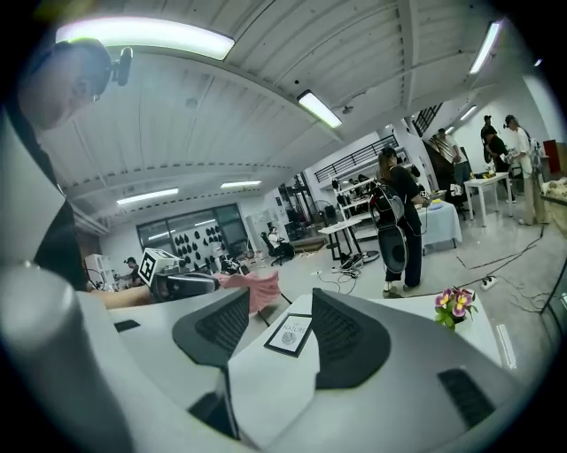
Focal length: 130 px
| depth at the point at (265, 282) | 1669mm |
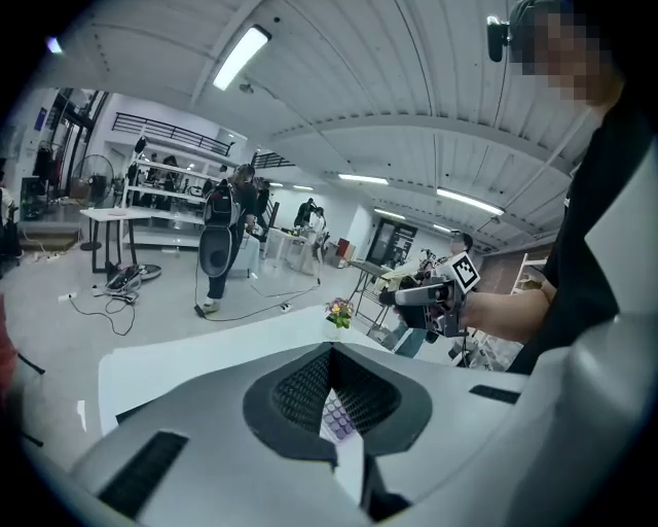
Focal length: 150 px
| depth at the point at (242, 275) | 2467mm |
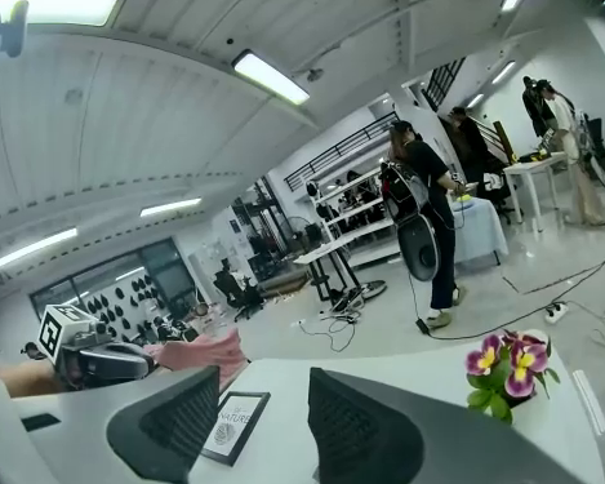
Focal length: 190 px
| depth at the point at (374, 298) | 2347mm |
